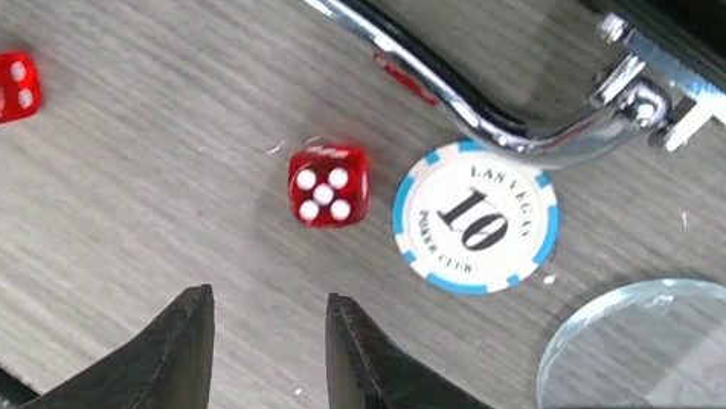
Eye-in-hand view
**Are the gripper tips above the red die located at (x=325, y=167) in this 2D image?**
no

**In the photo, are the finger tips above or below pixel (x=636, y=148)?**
below

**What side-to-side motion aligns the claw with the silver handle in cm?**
right: 6.9

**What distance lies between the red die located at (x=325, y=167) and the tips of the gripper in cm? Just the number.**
3.6

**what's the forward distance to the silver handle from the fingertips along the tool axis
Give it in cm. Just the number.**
1.6

